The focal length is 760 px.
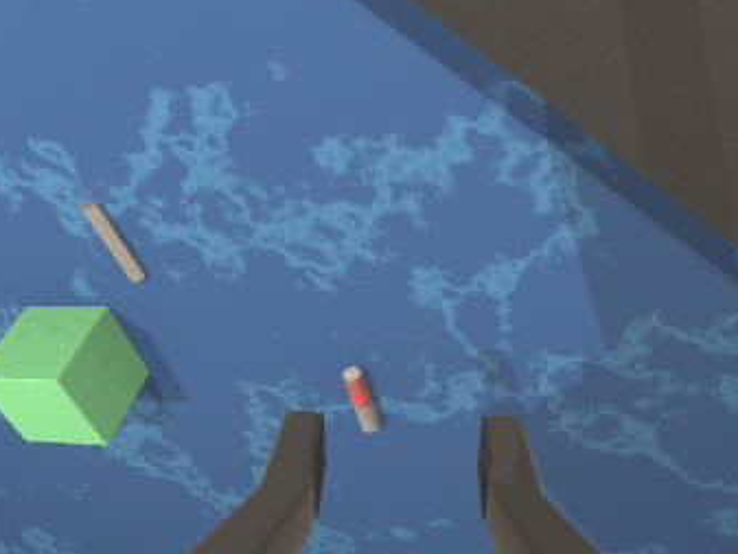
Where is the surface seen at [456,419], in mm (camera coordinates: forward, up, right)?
(409, -78, 48)

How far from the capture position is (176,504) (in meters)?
0.558

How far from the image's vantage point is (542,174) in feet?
0.956

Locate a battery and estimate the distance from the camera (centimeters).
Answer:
[362, 399], 40.1 centimeters

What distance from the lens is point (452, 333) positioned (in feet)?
1.194

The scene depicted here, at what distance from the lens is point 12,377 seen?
15.23 inches

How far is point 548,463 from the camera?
0.416 meters

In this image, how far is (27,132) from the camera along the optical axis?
343 mm

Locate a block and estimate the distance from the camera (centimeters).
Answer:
(64,375), 38.2 centimeters

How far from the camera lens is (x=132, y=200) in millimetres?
356

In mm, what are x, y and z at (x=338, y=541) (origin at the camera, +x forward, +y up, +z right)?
(539, -191, -21)

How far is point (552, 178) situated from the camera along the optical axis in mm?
292
